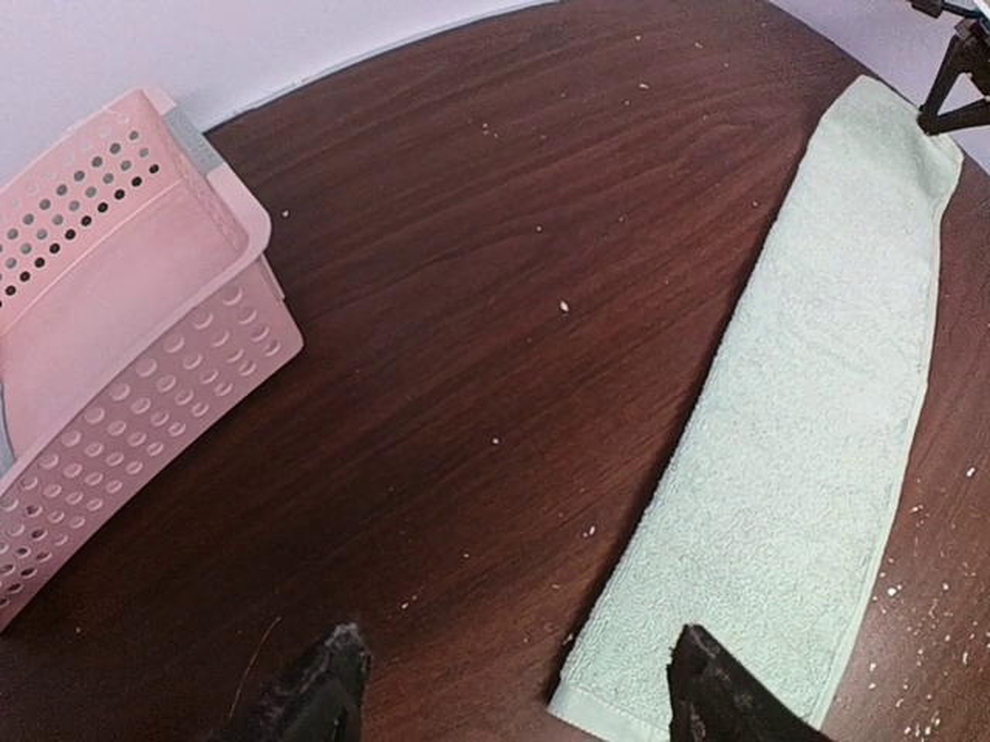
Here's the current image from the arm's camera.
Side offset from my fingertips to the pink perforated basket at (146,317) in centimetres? 21.5 centimeters to the left
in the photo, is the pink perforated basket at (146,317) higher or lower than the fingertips higher
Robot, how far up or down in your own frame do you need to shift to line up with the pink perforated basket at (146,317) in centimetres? 1.9 centimeters up
